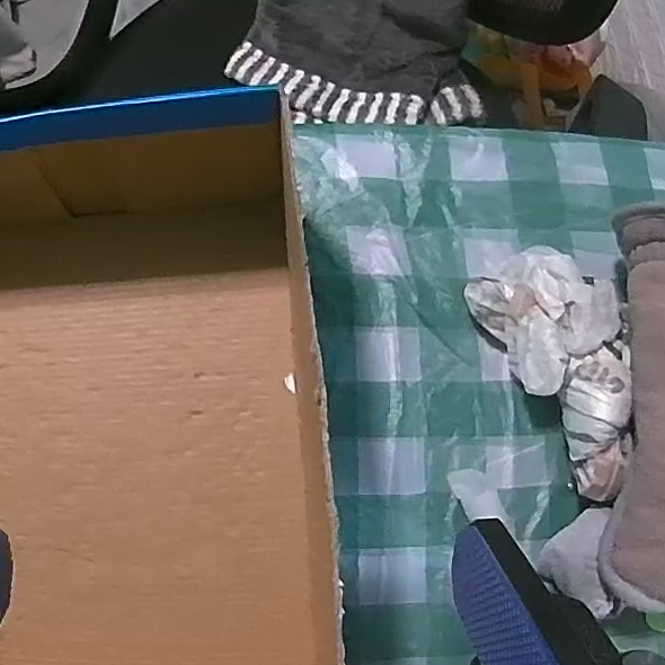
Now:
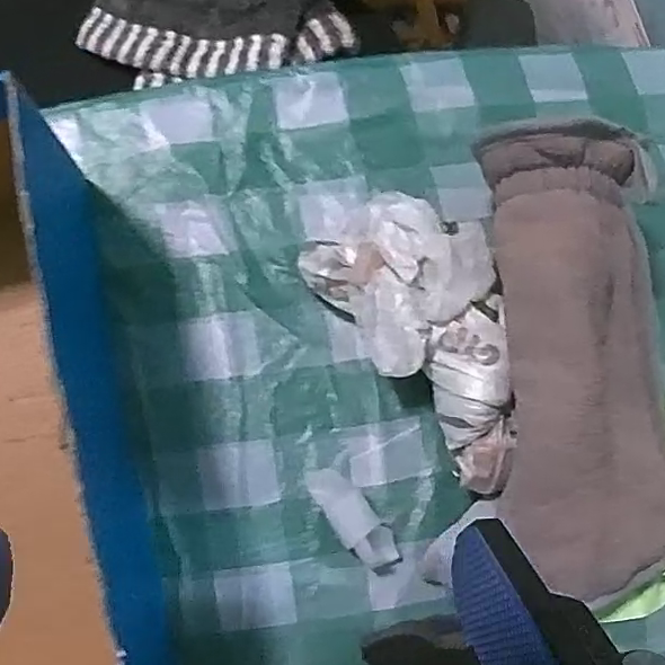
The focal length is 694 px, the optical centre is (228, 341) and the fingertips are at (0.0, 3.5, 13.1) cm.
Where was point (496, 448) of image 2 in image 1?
[612, 463]
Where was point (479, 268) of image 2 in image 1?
[610, 316]
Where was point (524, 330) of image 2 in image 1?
[650, 367]
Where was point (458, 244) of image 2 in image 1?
[596, 294]
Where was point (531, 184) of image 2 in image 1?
[663, 252]
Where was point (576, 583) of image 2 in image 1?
[664, 582]
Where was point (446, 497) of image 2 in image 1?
[560, 505]
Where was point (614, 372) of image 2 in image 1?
out of view
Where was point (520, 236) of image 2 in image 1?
[652, 293]
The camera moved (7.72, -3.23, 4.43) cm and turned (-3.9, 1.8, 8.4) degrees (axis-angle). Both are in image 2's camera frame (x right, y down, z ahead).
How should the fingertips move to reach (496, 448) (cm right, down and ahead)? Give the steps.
In image 1: (612, 463)
Lens distortion: too large to triangulate
Depth by eye ≈ 27.1 cm
Right of the camera ≈ 11.1 cm
Down from the camera ≈ 4.4 cm
Offset = (right, down, depth) − fingertips = (11.1, 4.4, 27.1) − (0.0, 3.5, 13.1) = (11.1, 0.9, 14.0) cm
Between the fingers? no
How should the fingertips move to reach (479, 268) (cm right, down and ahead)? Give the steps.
In image 1: (610, 316)
Lens distortion: too large to triangulate
Depth by eye ≈ 28.8 cm
Right of the camera ≈ 11.0 cm
Down from the camera ≈ -3.2 cm
Offset = (right, down, depth) − fingertips = (11.0, -3.2, 28.8) − (0.0, 3.5, 13.1) = (11.0, -6.7, 15.7) cm
Between the fingers? no
